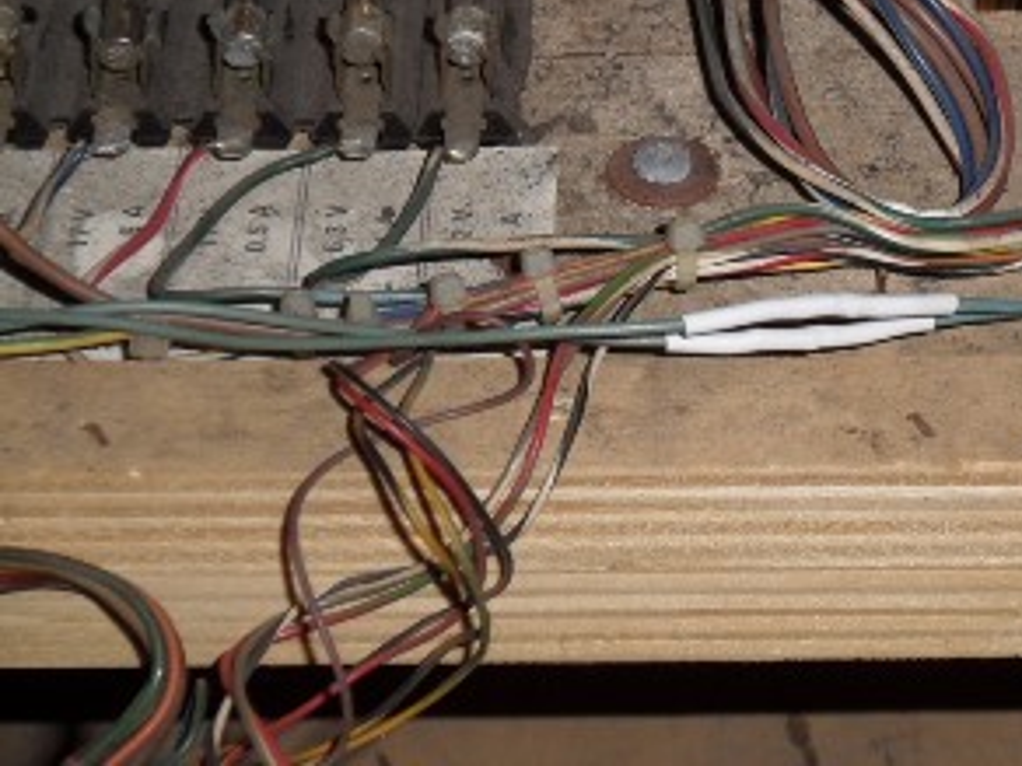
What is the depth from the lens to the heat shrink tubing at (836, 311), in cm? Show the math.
Opposite edges: (682, 320), (958, 299)
True size across the view ≈ 4.1 cm
Apparent size = √((958 − 682)² + (320 − 299)²) = 277 px
Focal length ≈ 3670 px
Distance from the camera = focal length × true size ÷ apparent size = 3670 × 4.1 ÷ 277 = 54.3 cm
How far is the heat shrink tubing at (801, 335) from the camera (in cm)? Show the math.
Opposite edges: (664, 349), (932, 330)
True size across the view ≈ 3.9 cm
Apparent size = √((932 − 664)² + (349 − 330)²) = 269 px
Distance from the camera = focal length × true size ÷ apparent size = 3670 × 3.9 ÷ 269 = 53.2 cm
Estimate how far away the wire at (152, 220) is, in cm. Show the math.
Opposite edges: (209, 151), (96, 287)
True size across the view ≈ 2.7 cm
Apparent size = √((209 − 96)² + (287 − 151)²) = 177 px
Distance from the camera = focal length × true size ÷ apparent size = 3670 × 2.7 ÷ 177 = 56.0 cm
